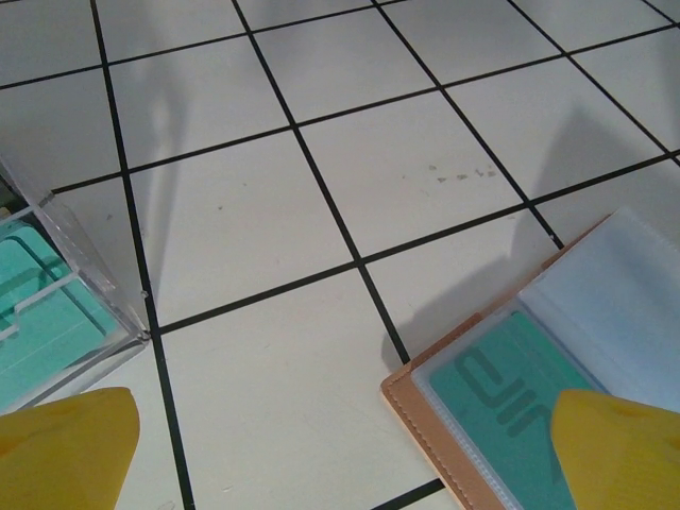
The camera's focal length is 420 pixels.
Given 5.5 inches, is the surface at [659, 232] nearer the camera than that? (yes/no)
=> No
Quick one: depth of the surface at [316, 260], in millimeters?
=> 207 millimeters
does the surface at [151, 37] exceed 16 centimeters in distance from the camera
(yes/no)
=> Yes
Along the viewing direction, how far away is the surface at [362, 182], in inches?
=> 9.1 inches
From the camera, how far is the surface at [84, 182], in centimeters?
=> 23.0 centimeters
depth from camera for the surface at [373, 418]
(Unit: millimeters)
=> 171 millimeters
